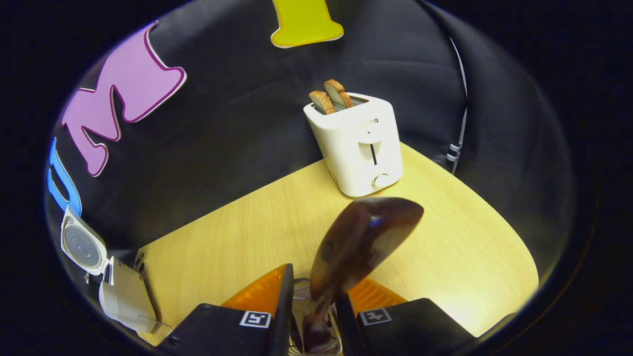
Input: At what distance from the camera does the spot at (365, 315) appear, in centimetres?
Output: 5.7cm
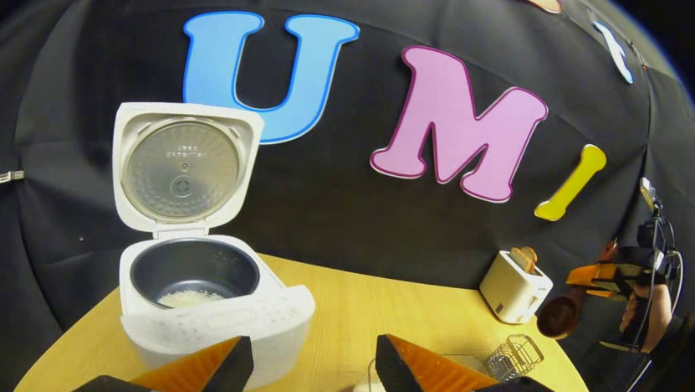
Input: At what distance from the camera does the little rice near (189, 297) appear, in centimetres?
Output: 39.8cm
